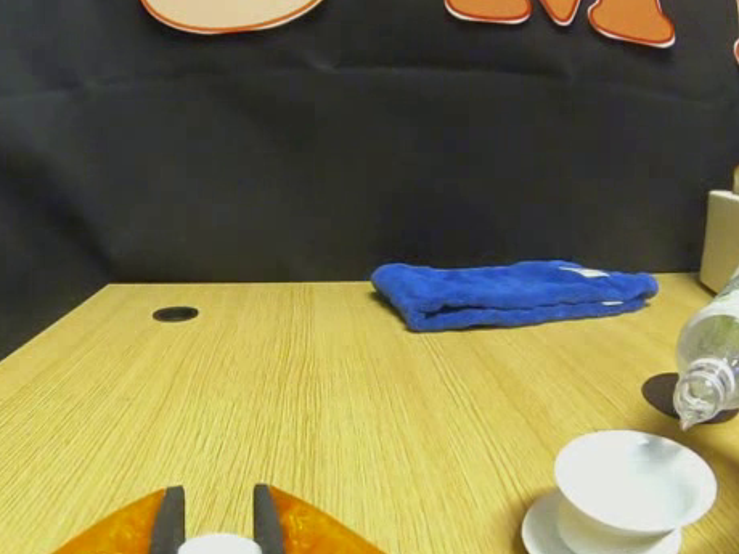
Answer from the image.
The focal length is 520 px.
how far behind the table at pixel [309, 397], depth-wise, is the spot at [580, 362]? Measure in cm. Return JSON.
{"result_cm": 7.3}

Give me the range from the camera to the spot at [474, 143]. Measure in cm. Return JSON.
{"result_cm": 66.7}

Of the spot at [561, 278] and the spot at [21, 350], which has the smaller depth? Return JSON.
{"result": "spot at [21, 350]"}

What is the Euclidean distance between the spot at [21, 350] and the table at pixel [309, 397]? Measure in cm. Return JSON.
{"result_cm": 30.4}

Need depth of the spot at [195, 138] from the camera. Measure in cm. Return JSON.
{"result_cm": 63.3}

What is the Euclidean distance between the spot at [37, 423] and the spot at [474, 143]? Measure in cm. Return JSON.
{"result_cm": 62.1}

